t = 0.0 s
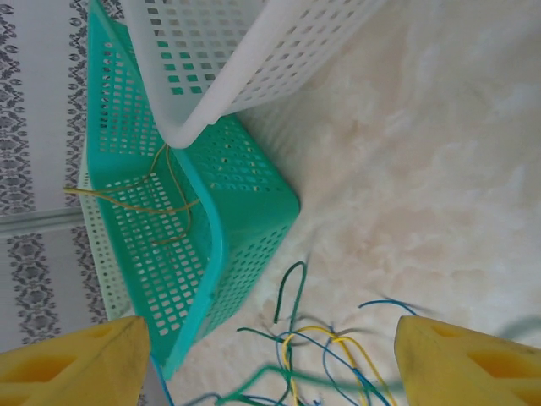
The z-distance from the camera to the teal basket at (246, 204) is 9.4 inches.
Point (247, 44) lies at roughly 5.7 inches from the camera.
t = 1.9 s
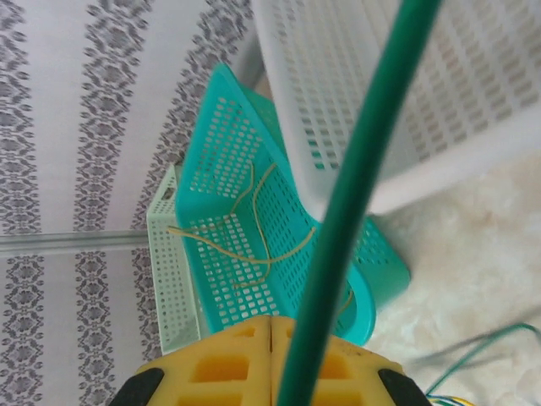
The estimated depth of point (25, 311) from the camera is 28.4 inches.
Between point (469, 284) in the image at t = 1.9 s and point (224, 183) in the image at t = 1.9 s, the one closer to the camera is point (469, 284) in the image at t = 1.9 s.
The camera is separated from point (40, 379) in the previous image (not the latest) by 2.8 inches.
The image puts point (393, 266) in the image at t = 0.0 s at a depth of 9.0 inches.
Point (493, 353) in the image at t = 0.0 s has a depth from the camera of 2.8 inches.
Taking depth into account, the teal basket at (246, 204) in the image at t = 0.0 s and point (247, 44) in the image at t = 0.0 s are 4.6 inches apart.
